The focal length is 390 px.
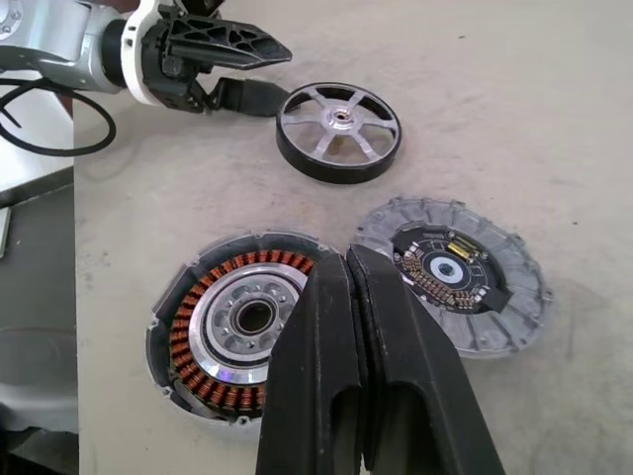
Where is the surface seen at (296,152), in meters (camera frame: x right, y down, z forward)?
(-0.010, -0.052, 0.240)

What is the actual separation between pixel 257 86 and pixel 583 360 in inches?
10.14

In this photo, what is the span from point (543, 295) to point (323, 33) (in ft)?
1.085

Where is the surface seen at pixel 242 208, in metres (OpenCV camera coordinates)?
(-0.041, -0.017, 0.228)

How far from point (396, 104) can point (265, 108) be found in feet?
0.323

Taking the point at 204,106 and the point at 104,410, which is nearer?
the point at 104,410

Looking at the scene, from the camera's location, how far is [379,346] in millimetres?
62

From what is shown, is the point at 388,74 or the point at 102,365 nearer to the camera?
the point at 102,365

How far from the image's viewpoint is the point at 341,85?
0.278 meters

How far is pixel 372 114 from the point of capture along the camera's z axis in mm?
274

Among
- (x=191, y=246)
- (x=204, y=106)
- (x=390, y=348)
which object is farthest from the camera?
(x=204, y=106)

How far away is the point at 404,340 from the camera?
63 mm

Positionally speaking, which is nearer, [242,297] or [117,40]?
[242,297]

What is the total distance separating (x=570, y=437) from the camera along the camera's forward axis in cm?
13.8

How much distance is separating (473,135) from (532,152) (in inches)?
1.52

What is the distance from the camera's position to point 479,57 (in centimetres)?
32.7

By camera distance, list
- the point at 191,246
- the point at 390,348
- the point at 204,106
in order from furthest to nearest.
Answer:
1. the point at 204,106
2. the point at 191,246
3. the point at 390,348

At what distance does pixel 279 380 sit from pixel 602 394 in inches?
5.93

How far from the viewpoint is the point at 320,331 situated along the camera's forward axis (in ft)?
0.210

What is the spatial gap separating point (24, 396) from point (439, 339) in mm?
349

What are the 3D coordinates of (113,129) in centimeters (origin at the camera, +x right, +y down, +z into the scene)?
(-15.4, -8.4, 29.6)

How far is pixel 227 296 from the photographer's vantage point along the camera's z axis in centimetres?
16.8

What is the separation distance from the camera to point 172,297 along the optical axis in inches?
6.64
